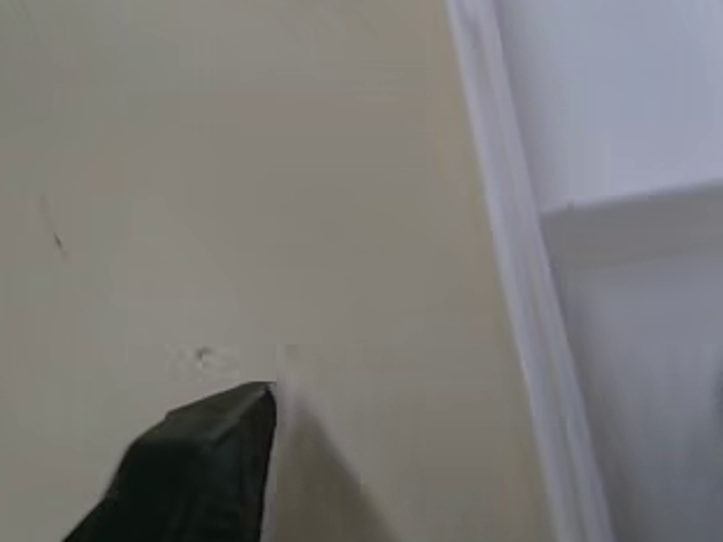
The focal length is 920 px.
[request] Range to the point at column 473, row 410 (centimetres)? Just the number.
[reply] 10.4
[request] Work out how far the point at column 554, row 280 is from the camera's viewpoint. Give it in centimetres. Just the number.
[reply] 11.0
[request] Where along the depth axis is the point at column 373, row 136, counting from the camera (centimetres)? Just the number.
[reply] 12.1
[request] how far away is the point at column 431, row 294 from the camera in this shot
Give it in centimetres. Just the number.
[reply] 11.1
